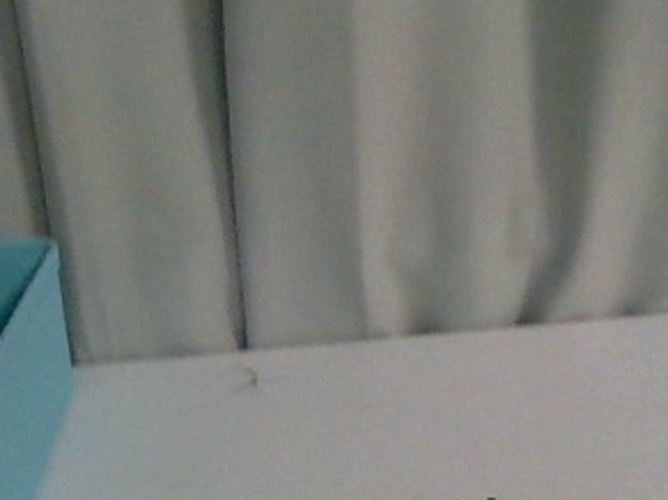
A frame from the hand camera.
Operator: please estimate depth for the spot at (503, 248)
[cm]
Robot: 61.9 centimetres.
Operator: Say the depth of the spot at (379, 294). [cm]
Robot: 62.1 centimetres.
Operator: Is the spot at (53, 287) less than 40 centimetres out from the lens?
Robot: No.
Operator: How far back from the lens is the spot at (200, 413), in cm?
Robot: 56.4 centimetres.
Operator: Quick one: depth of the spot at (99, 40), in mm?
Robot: 523 millimetres.
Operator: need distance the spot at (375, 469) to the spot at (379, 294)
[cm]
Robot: 14.4 centimetres.
